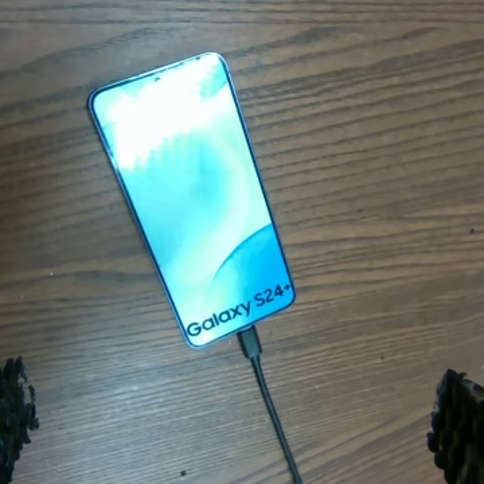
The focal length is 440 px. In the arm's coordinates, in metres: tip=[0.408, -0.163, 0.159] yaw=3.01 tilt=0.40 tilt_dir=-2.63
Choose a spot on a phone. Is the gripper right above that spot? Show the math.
Phone: pixel (168, 118)
Spot straight below the gripper: (138, 240)
Gap right in the picture ~ 0.017 m
Gap up in the picture ~ 0.067 m
Picture right, in the arm's axes = (cos(yaw), sin(yaw)) = (cos(3.01), sin(3.01)) = (-0.991, 0.131)
Picture up, in the arm's axes = (-sin(yaw), cos(yaw)) = (-0.131, -0.991)
Move = gap right * picture right + gap up * picture up = 0.017 * (-0.991, 0.131) + 0.067 * (-0.131, -0.991) = (-0.026, -0.064) m
New position = tip + move = (0.408, -0.163) + (-0.026, -0.064) = (0.382, -0.227) m
Length of the move = sqrt((-0.026)**2 + (-0.064)**2) = 0.069 m
Lined up (within 0.02 m)? 0.069 >= 0.02, so no
